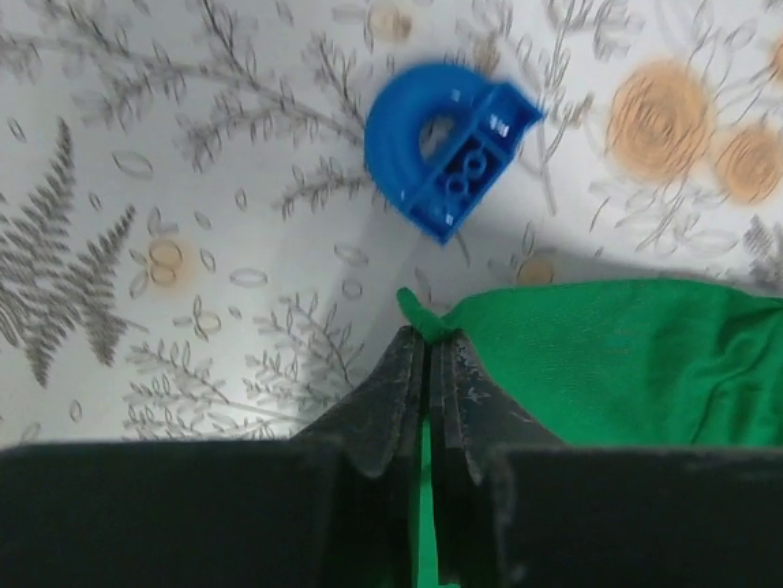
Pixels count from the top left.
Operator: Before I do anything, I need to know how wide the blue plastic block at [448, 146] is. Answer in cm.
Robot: Somewhere near 4 cm.
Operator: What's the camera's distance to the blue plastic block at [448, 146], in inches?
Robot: Roughly 7 in from the viewpoint.
